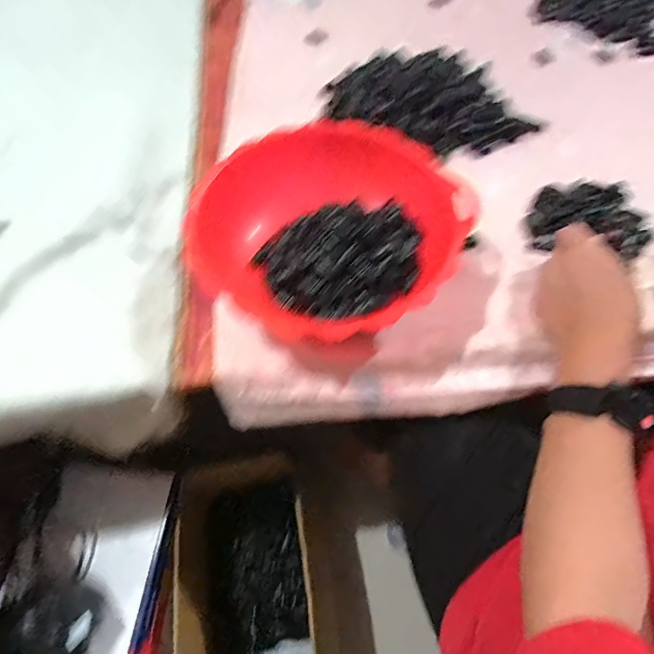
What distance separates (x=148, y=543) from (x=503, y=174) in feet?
2.412

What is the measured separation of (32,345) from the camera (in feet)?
1.357

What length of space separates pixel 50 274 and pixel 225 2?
0.662 meters

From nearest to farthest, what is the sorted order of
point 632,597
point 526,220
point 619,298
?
point 632,597, point 619,298, point 526,220

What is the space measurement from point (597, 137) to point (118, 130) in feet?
2.424

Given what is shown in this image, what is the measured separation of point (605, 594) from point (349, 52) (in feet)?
2.612

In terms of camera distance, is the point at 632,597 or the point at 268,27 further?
the point at 268,27

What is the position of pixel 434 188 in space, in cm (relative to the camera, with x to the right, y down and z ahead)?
(10.5, -13.4, 40.2)

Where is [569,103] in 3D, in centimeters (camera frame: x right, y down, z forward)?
(39.8, -36.7, 67.9)

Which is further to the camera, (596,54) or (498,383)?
(596,54)

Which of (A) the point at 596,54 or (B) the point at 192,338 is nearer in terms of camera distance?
(B) the point at 192,338

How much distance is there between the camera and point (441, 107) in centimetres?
53.8

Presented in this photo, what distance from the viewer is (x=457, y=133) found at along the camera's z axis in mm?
538

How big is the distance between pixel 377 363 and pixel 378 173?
19.8 cm

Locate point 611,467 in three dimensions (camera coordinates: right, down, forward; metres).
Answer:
(0.200, 0.099, 0.291)

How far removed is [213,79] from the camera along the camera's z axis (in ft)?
2.023

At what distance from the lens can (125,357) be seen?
16.42 inches

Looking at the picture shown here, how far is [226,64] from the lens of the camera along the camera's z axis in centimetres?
63.4

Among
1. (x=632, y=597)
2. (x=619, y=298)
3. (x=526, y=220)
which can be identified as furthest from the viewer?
(x=526, y=220)

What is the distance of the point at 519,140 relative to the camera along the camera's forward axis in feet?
1.802

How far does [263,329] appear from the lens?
1.288ft

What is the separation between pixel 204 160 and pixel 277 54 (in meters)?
0.264

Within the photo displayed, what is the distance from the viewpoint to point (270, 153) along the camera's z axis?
438mm
